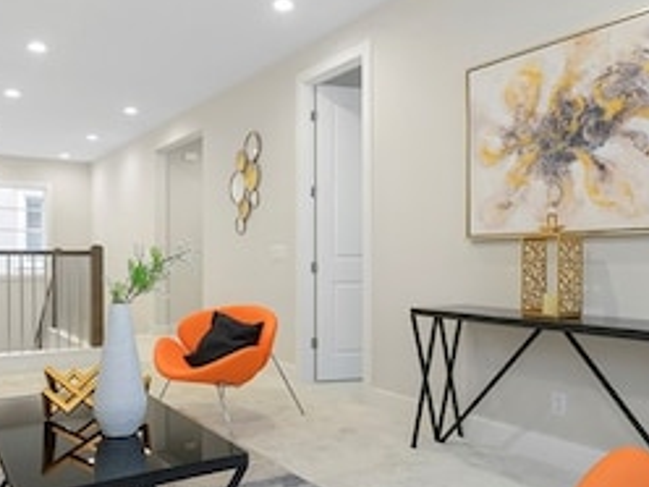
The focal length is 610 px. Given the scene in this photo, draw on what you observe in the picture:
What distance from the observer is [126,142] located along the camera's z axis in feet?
26.8

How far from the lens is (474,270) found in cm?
344

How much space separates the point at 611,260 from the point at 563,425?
0.82 meters

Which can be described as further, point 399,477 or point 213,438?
point 399,477

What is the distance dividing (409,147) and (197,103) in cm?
323

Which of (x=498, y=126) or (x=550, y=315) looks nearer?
(x=550, y=315)

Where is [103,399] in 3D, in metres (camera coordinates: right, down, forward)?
(-0.70, 0.50, 1.88)

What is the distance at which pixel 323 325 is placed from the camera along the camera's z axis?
476cm

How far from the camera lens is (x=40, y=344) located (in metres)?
7.57

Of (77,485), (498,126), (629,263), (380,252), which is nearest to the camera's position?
(77,485)

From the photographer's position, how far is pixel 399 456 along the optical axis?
3052mm

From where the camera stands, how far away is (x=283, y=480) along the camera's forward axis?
2671 mm

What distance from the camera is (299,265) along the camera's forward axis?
4.84 metres

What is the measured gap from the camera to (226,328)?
12.3ft

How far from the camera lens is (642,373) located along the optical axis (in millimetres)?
2662

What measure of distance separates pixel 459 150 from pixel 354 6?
4.32ft

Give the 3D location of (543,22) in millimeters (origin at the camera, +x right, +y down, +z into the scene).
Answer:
(1067, -1078, 3104)

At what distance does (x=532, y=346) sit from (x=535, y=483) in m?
0.68

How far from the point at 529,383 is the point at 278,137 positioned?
9.70ft

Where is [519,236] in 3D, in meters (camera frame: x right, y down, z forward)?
(0.98, -0.02, 3.15)

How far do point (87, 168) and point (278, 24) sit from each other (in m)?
6.47

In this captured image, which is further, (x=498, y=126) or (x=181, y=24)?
(x=181, y=24)

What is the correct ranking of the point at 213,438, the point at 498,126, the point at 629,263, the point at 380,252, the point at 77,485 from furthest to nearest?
the point at 380,252
the point at 498,126
the point at 629,263
the point at 213,438
the point at 77,485
